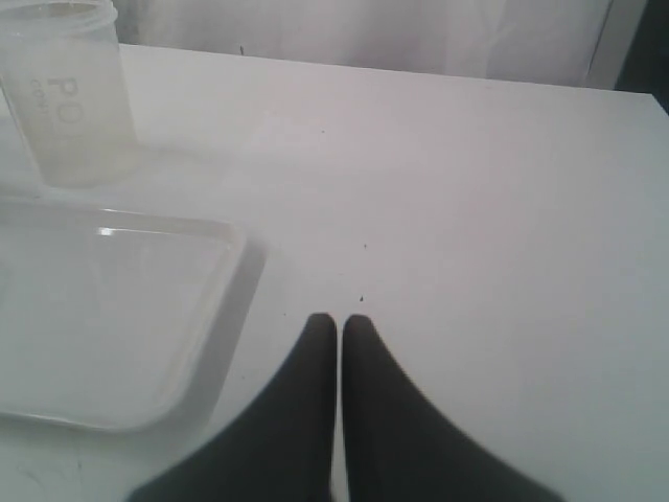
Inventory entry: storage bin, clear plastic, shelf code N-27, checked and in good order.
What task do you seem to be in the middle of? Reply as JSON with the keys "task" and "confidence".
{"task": "unclear; possibly moving items on a tabletop, but nothing is visibly held", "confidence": "low"}
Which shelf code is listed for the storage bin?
N-27
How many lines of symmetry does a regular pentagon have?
A regular pentagon has five lines of symmetry.
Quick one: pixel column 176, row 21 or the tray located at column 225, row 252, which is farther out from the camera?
Pixel column 176, row 21.
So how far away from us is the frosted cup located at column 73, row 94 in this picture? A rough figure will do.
Approx. 410 mm.
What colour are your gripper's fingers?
Black or very dark grey
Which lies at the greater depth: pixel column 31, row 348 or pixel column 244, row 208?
Pixel column 244, row 208.
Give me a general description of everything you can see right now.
I'm looking at a pale, mostly bare surface with a few small dark specks on it. On the left there is a shallow, light-coloured container with rounded corners, and behind it a translucent cup with lettering on its side. The dark tips of my gripper come up from the bottom of the view.
